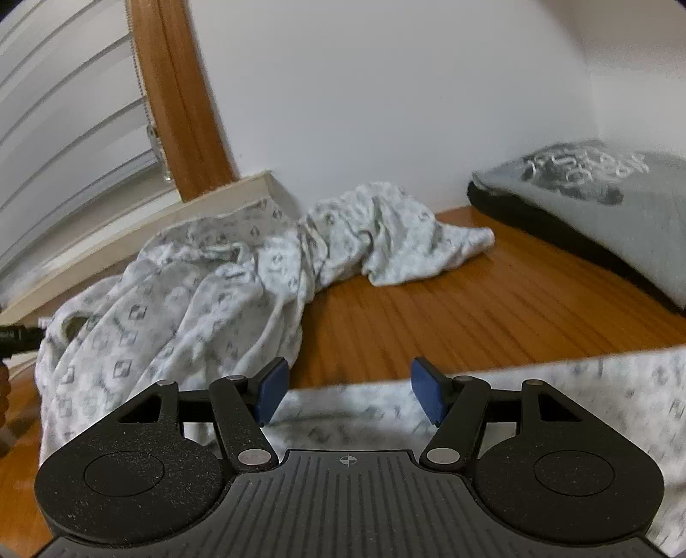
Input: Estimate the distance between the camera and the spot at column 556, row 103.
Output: Around 0.37 m.
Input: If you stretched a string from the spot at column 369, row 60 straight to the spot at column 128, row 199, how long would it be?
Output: The distance is about 0.41 m.
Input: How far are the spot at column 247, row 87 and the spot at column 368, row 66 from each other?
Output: It's about 0.15 m.
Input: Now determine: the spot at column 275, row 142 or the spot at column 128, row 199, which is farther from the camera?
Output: The farther one is the spot at column 128, row 199.
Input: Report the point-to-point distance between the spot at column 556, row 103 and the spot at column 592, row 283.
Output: The distance is about 0.37 m.
